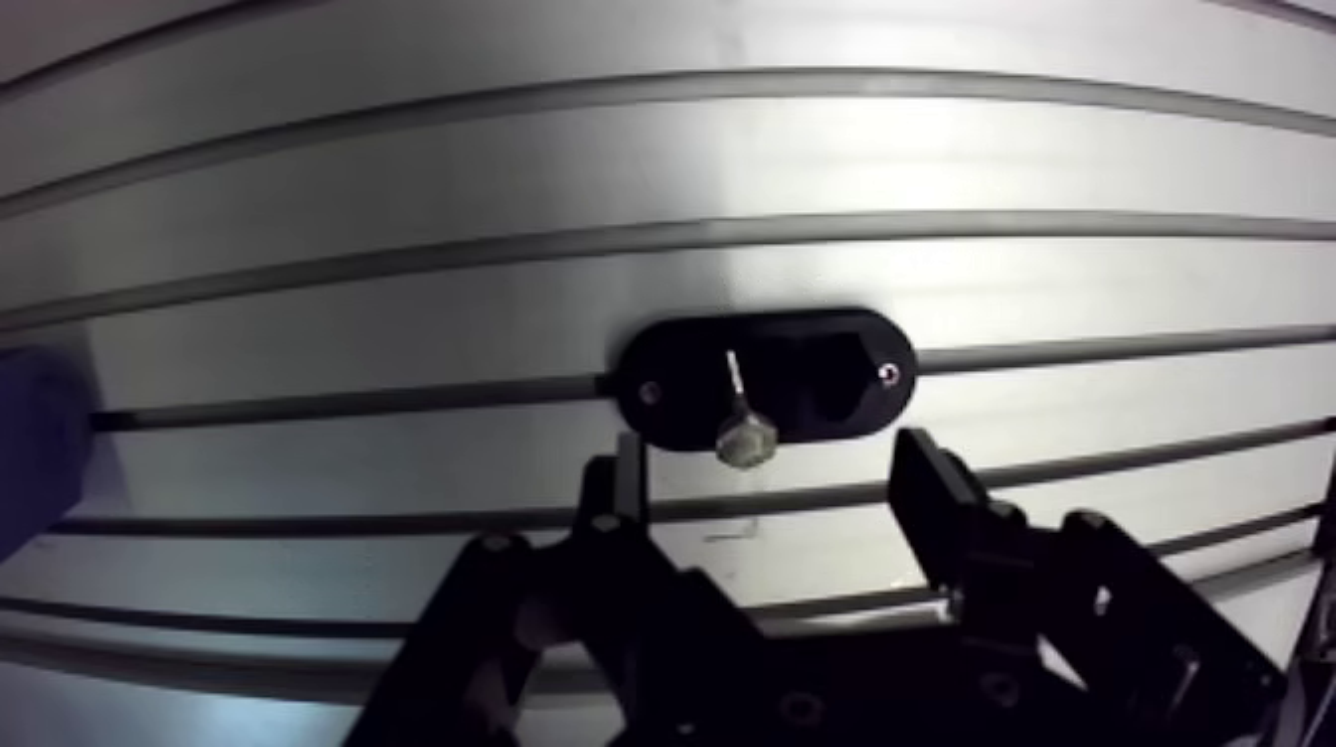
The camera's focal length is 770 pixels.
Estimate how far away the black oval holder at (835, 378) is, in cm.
26.5
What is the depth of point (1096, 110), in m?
0.234
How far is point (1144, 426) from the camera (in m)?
0.272
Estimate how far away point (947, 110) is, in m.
0.236
